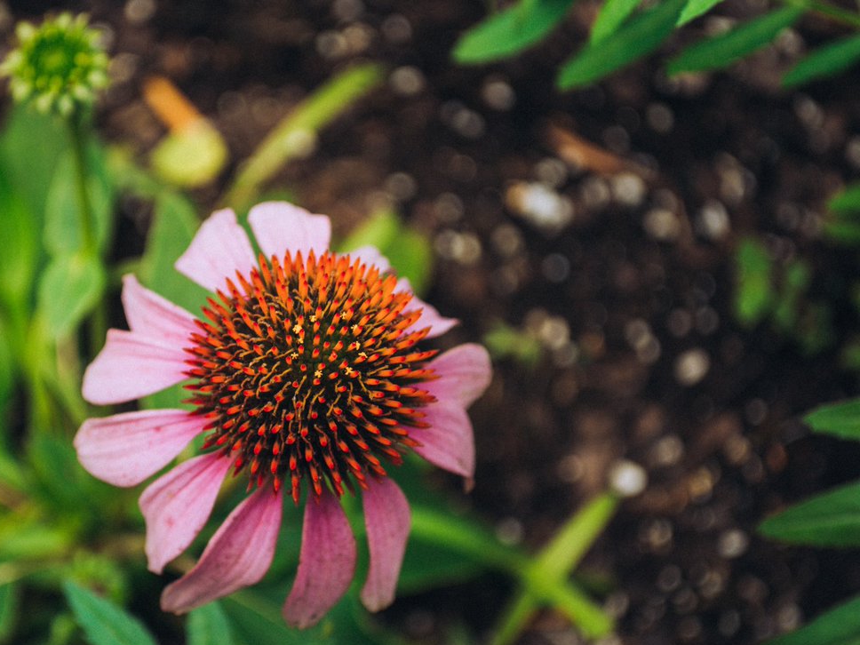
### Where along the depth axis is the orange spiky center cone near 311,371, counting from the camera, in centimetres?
19.0 centimetres

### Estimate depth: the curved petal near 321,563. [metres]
0.185 metres

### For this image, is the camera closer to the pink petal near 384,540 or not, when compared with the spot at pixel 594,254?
yes

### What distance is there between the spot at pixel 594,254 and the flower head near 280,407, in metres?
0.160 metres

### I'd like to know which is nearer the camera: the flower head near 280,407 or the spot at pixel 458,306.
the flower head near 280,407

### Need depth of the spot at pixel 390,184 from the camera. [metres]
0.332 metres

